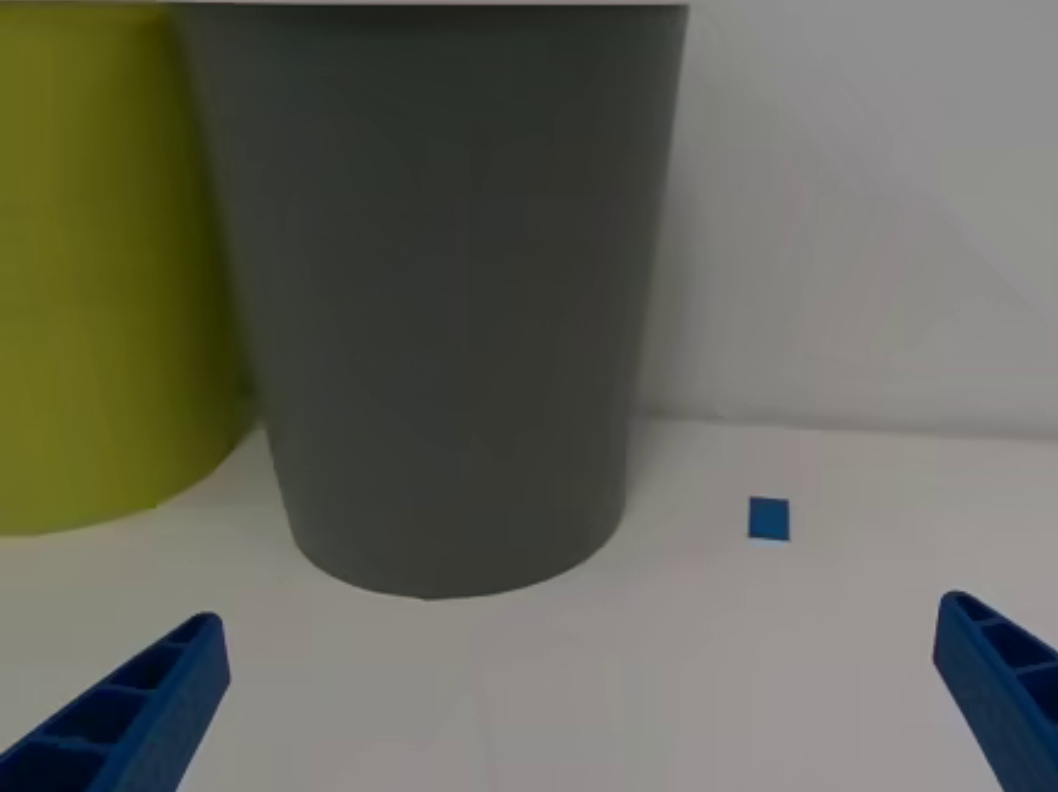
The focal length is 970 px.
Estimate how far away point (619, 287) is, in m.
0.368
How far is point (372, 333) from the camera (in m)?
0.342
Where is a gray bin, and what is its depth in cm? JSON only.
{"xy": [441, 279], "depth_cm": 33.2}
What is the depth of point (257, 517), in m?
0.448
